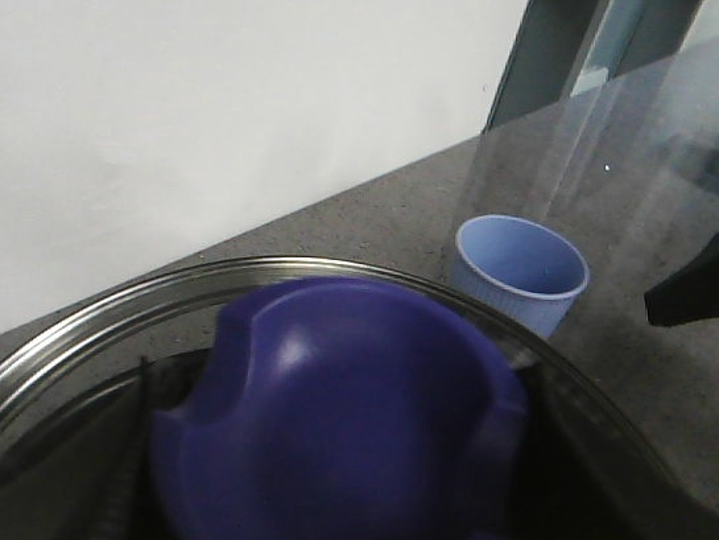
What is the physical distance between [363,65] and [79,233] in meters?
0.262

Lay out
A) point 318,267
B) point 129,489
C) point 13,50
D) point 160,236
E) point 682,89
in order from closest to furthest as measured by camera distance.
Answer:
point 129,489, point 318,267, point 13,50, point 160,236, point 682,89

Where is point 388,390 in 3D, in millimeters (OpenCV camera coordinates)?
(5, 21, 117)

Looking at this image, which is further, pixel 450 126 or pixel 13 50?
pixel 450 126

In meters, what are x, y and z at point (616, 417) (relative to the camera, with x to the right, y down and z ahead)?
(0.063, 0.036, 0.164)

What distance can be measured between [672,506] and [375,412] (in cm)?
5.0

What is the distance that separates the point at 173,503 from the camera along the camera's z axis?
89 millimetres

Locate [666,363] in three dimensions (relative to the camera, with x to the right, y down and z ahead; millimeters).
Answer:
(237, 71, 516)

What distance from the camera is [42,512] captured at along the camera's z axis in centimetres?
6.9

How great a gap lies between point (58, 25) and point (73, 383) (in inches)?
9.59

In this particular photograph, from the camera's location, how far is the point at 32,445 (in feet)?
0.462

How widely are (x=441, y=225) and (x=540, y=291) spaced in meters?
0.183

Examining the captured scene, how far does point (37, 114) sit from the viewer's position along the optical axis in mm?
342

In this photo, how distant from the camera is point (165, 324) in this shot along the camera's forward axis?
0.171 metres

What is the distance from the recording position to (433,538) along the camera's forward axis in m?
0.101

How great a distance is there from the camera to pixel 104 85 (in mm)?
362

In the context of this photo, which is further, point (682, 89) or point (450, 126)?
point (682, 89)

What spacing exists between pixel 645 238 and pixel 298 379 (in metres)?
0.629

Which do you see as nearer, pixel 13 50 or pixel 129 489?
pixel 129 489

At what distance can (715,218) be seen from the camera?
72.5cm

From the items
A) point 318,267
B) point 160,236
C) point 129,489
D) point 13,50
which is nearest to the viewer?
point 129,489

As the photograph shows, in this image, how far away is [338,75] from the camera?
1.687 feet

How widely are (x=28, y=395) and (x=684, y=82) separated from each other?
1.195 m
